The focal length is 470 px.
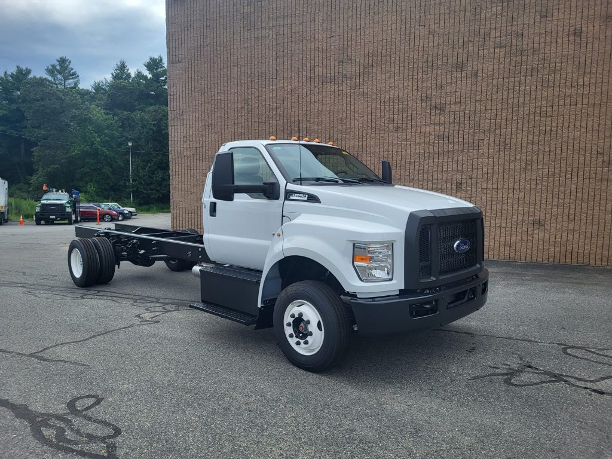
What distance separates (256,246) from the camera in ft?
17.4

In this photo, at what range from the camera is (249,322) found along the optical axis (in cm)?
484

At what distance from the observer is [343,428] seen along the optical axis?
3410 millimetres

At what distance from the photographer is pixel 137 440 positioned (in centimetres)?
322

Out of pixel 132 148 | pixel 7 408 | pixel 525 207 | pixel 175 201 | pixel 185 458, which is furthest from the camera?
pixel 132 148

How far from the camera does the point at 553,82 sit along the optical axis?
34.6 feet

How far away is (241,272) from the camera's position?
5359 millimetres

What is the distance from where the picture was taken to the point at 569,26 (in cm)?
1038

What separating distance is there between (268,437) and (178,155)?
12.9 metres

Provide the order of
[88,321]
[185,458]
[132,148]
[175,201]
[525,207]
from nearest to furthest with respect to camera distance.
[185,458] → [88,321] → [525,207] → [175,201] → [132,148]

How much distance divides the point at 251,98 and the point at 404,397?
11.5 metres

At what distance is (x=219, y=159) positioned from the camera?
515 cm

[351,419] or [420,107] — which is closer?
[351,419]

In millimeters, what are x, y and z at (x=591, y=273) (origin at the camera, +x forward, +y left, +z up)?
(9727, -5921, -911)

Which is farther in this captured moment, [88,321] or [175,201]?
[175,201]

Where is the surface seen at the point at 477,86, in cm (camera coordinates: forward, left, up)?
(1123, -410, 342)

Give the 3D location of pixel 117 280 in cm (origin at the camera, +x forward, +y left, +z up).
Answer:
(920, 370, -100)

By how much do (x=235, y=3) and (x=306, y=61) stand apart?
2977 mm

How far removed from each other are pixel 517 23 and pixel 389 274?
9378mm

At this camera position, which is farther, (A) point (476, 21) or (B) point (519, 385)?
(A) point (476, 21)

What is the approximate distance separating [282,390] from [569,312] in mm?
4761

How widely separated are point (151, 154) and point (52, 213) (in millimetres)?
34649

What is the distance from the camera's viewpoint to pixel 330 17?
12.6 meters
